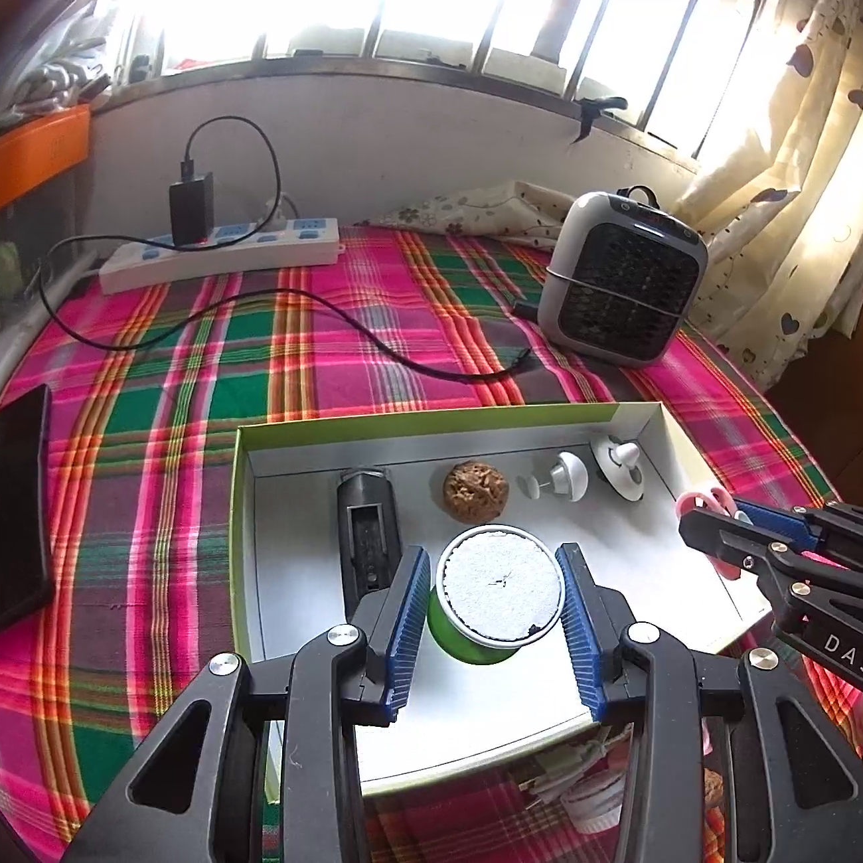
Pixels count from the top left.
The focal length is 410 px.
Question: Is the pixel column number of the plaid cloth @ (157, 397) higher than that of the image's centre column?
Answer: no

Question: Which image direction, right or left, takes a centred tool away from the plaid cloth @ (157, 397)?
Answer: right

